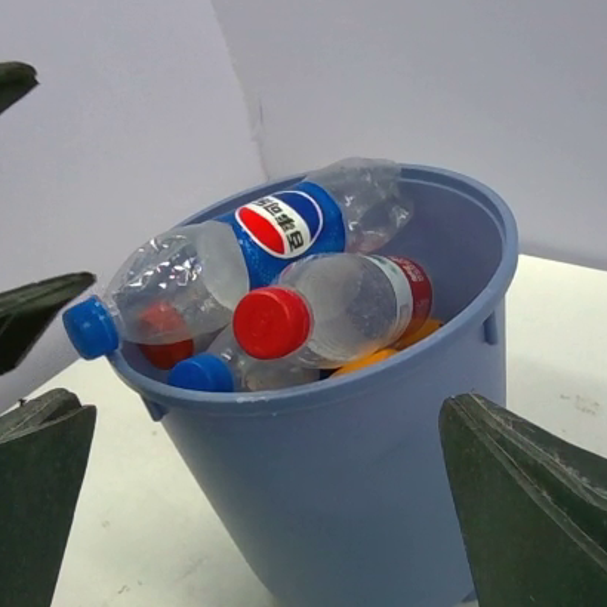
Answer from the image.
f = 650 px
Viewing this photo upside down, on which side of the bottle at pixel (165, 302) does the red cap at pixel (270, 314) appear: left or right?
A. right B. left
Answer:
B
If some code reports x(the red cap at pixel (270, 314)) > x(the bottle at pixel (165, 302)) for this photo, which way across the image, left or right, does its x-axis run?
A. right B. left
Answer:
A
